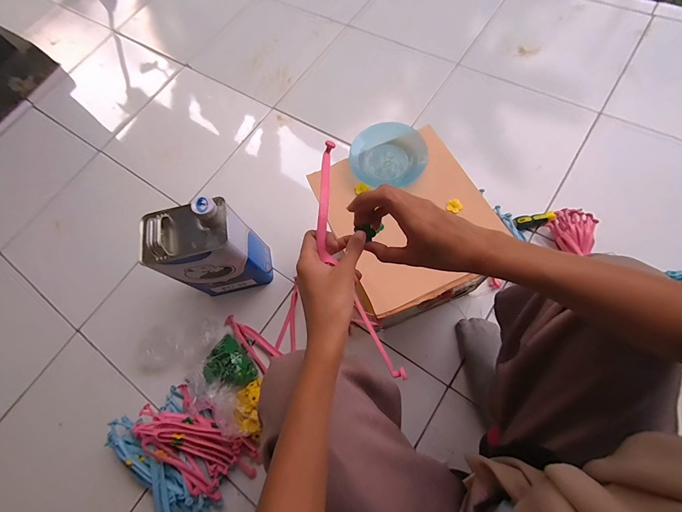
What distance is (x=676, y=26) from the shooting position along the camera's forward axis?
0.83 metres

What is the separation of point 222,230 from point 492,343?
560 mm

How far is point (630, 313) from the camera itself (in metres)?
0.27

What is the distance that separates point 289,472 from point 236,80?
3.544 ft

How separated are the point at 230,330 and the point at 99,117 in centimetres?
120.8

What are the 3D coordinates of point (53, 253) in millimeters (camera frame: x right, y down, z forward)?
(-780, -6, 860)

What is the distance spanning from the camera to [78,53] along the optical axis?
1.20 metres

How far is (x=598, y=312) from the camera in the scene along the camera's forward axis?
0.28m

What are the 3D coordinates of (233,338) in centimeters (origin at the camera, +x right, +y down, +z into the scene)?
(-24.3, 18.6, 71.7)

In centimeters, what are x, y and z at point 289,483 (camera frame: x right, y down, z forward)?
(-3.9, 17.3, 24.1)

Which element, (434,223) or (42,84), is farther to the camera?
(42,84)

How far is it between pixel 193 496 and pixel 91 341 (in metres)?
0.45

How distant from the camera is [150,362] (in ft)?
2.33

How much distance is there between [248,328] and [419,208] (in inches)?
22.12

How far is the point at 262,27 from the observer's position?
1.06m

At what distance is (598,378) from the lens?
31.7 cm

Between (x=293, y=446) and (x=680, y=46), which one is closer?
(x=293, y=446)

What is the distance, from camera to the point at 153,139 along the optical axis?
0.96m

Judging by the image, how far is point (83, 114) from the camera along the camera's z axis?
1237 millimetres

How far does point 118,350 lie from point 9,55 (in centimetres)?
107.6

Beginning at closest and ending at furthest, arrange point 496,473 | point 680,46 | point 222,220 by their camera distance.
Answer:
point 496,473 < point 222,220 < point 680,46

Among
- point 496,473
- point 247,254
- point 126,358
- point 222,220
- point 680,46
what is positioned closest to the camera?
point 496,473

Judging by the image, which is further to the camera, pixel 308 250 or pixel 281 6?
pixel 281 6
